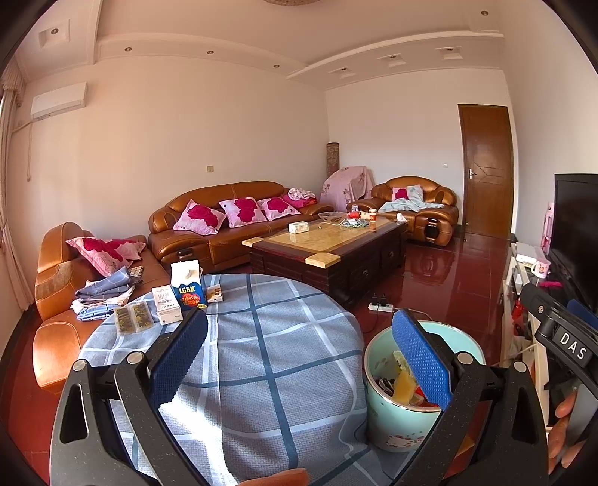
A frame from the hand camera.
depth from camera for the small box at (215, 294)
(a) 52 centimetres (b) 118 centimetres (c) 79 centimetres (d) 177 centimetres
Answer: a
Identify whichever of the surface at (344, 182) and the white box at (166, 305) lies farther from the camera.
(a) the surface at (344, 182) (b) the white box at (166, 305)
Answer: a
quick check: the round tabletop at (269, 337) or the carton at (187, 286) closer to cam?
(a) the carton (b) the round tabletop
Answer: b
Please determine whether the surface at (359, 214) is closer to the camera than the surface at (138, 273).
(a) No (b) Yes
Answer: a
depth check: the surface at (275, 61) beyond the surface at (195, 330)?
(a) Yes (b) No
Answer: a
please estimate depth for the surface at (218, 115)
(a) 520 centimetres (b) 76 centimetres (c) 274 centimetres (d) 144 centimetres
Answer: c
What depth does the camera see the surface at (258, 387) at?
(a) 57 centimetres (b) 82 centimetres (c) 40 centimetres (d) 28 centimetres
Answer: d
